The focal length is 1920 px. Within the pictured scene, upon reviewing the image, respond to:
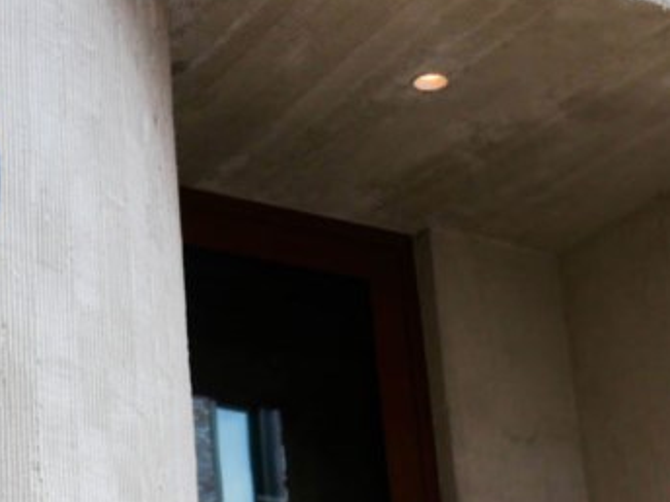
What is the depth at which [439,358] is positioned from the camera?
484cm

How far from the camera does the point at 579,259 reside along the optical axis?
5.12 meters

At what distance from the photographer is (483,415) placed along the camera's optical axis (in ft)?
15.9

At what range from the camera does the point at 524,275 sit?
5.11 m

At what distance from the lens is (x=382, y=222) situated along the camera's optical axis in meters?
4.93

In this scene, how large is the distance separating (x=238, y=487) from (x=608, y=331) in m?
1.13

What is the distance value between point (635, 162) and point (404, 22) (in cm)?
95

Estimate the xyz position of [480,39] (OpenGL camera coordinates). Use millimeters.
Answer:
(311, 451, -4131)

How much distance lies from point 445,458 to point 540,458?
30 centimetres

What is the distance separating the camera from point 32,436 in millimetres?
3011

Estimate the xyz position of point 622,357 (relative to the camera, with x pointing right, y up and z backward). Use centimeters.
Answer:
(74, -27, -493)

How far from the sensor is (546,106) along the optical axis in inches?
174

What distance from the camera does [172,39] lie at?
401 centimetres

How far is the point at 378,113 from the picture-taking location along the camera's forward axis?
14.5 feet

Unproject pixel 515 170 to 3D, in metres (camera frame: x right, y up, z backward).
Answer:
(0.44, 0.20, -4.73)

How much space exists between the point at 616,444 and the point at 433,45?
1.32 meters
